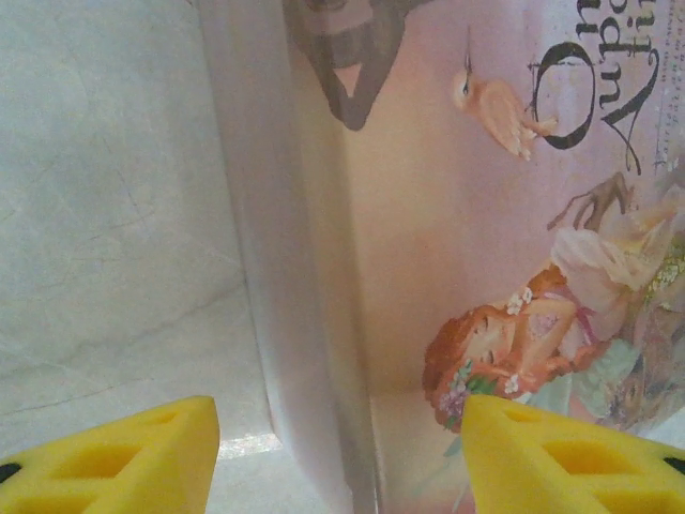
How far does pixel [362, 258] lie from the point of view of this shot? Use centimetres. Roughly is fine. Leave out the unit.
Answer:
8
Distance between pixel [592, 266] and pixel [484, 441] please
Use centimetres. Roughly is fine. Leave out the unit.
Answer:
8
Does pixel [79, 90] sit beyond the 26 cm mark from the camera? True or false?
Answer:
false
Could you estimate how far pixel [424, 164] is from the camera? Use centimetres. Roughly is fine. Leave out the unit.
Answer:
8
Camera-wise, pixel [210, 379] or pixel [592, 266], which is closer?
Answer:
pixel [592, 266]
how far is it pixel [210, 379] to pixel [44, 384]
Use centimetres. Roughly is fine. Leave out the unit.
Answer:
5
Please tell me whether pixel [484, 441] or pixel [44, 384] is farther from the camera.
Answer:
pixel [44, 384]
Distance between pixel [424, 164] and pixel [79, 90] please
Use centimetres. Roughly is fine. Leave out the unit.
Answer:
11
